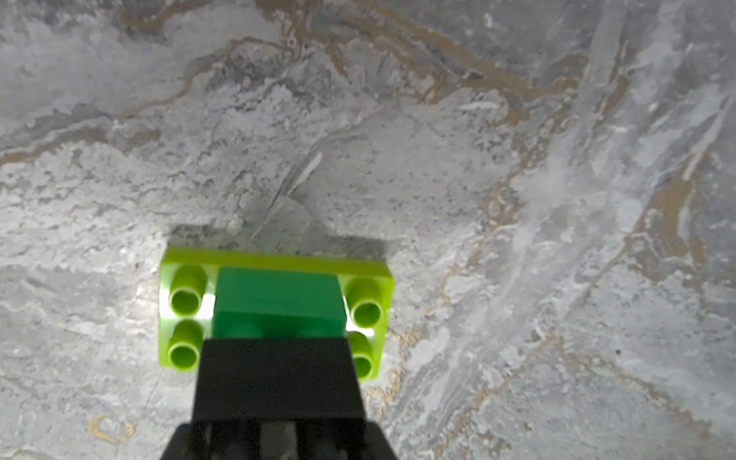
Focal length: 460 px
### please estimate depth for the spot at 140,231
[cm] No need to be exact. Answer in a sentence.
The camera sees the spot at 140,231 at a depth of 12 centimetres.

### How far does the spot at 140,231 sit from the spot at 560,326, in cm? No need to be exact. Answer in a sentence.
A straight line from the spot at 560,326 to the spot at 140,231 would be 13 centimetres long.

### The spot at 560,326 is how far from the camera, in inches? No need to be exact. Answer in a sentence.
Seen from the camera, the spot at 560,326 lies at a depth of 6 inches.

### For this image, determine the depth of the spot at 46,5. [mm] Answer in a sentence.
The camera sees the spot at 46,5 at a depth of 94 millimetres.

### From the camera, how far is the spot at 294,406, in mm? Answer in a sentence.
The spot at 294,406 lies at roughly 89 millimetres from the camera.

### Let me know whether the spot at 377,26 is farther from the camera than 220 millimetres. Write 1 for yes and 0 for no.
0

